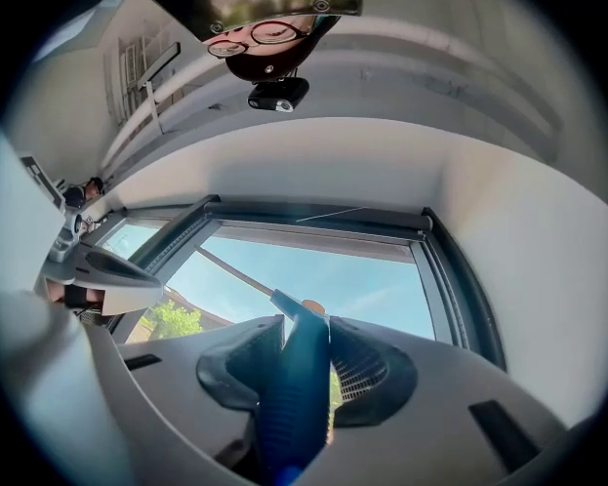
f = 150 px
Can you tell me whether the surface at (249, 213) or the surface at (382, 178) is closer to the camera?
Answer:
The surface at (382, 178)
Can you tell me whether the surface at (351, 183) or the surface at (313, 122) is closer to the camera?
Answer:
The surface at (313, 122)
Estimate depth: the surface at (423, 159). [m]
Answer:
0.310 m
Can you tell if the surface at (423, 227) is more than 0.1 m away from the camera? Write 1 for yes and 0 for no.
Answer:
1
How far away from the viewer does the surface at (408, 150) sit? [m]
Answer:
0.310 m
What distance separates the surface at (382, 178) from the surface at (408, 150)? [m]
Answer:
0.107 m
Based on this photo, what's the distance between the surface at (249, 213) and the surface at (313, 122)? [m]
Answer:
0.331 m
